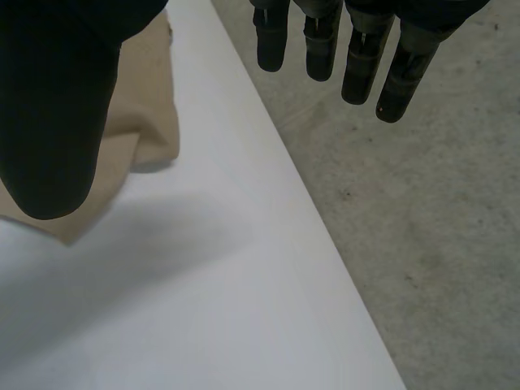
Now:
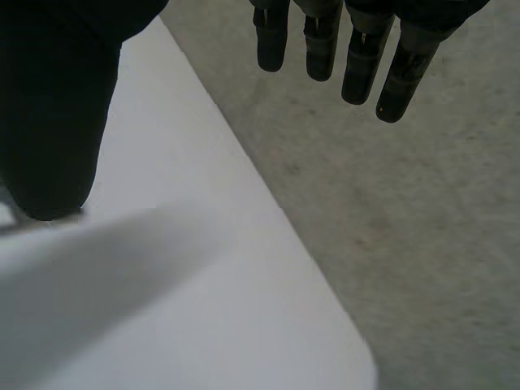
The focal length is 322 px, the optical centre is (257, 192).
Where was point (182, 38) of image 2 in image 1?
[247, 59]
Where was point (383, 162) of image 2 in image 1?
[443, 198]
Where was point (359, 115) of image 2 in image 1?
[420, 147]
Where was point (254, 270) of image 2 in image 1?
[299, 296]
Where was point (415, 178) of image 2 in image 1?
[477, 218]
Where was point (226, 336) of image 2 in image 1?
[267, 360]
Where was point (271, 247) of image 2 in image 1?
[317, 272]
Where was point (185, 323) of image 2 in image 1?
[231, 343]
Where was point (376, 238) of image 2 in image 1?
[428, 276]
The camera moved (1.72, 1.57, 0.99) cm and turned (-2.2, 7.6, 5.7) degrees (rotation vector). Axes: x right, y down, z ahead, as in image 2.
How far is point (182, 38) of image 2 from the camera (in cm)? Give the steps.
Match in image 1: (247, 59)
Lens distortion: small
Corrected for the turn = (247, 59) rotated by (2.2, -7.6, -5.7) degrees = (189, 46)
Shift in y = 46 - 38 = 8 px, too small to triangulate
Depth by eye ≈ 73.1 cm
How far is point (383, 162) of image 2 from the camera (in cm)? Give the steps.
Match in image 1: (443, 198)
Lens distortion: small
Corrected for the turn = (443, 198) rotated by (2.2, -7.6, -5.7) degrees = (389, 170)
Shift in y = 170 - 162 = 8 px, too small to triangulate
Depth by eye ≈ 61.0 cm
